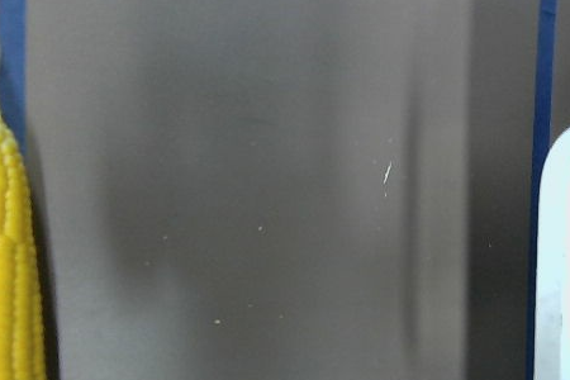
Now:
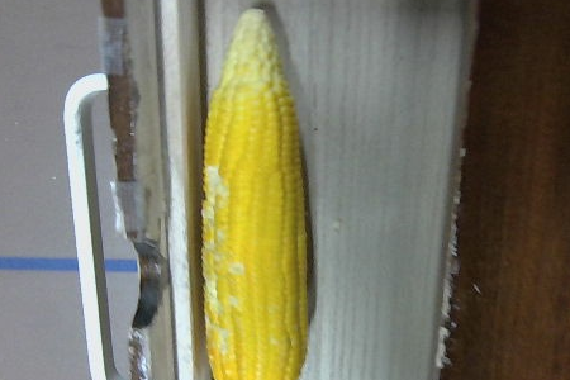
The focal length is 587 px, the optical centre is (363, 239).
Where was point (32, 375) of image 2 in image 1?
out of view
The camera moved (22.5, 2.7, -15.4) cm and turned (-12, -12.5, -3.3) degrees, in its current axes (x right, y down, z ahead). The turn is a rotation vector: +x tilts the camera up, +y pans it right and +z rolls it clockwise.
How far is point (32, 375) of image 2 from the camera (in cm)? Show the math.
In image 1: out of view, so can't triangulate
Depth ≈ 46.8 cm
